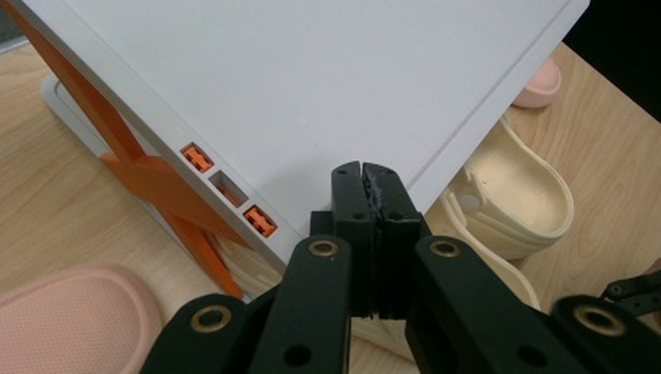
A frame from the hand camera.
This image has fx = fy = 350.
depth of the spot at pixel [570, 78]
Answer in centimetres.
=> Approx. 46.0 centimetres.
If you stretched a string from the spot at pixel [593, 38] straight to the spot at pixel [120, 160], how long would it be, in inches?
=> Approx. 27.0 inches.
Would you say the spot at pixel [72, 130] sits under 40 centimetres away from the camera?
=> Yep.
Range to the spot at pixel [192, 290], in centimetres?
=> Approx. 24.5 centimetres.
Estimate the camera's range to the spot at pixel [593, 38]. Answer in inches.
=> Approx. 22.0 inches.
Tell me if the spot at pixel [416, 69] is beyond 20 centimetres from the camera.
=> Nope.
